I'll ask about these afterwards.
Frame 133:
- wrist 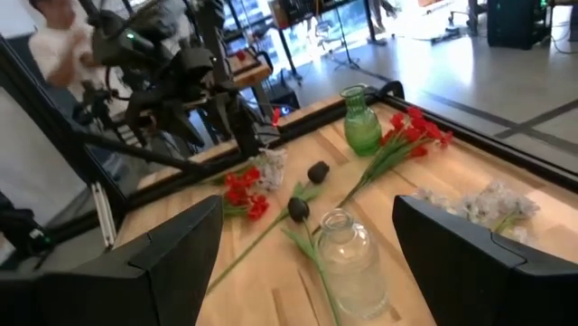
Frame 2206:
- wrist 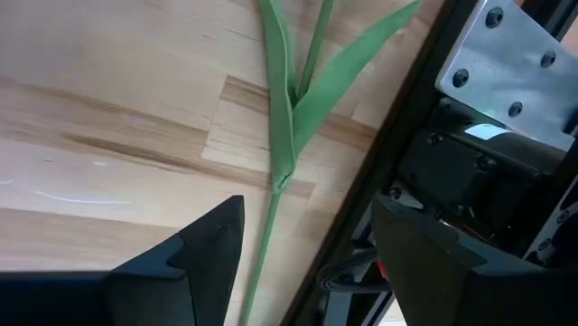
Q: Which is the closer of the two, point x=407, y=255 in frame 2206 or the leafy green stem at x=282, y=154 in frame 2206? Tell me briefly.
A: Point x=407, y=255 in frame 2206, I think.
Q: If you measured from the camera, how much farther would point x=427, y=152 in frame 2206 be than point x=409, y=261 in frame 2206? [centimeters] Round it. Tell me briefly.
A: The gap is 6 centimetres.
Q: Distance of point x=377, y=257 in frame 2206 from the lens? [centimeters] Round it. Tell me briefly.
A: The depth is 17 centimetres.
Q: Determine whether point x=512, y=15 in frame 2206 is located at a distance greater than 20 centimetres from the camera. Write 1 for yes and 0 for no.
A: 0
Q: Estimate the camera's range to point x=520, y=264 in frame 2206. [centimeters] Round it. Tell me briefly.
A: Roughly 6 centimetres.
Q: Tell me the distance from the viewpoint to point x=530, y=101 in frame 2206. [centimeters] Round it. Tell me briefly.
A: 17 centimetres, roughly.
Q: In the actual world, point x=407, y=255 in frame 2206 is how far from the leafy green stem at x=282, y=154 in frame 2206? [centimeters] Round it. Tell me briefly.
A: I get 9 centimetres.
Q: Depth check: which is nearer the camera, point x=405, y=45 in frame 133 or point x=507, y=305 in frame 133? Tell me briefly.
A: point x=507, y=305 in frame 133
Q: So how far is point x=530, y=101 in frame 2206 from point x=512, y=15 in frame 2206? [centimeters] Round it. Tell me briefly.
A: That's roughly 6 centimetres.
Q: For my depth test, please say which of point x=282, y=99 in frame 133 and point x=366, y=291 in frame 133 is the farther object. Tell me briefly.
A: Farther: point x=282, y=99 in frame 133
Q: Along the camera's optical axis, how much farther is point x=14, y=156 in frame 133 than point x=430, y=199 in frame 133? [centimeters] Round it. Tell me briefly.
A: Depth difference is 216 centimetres.
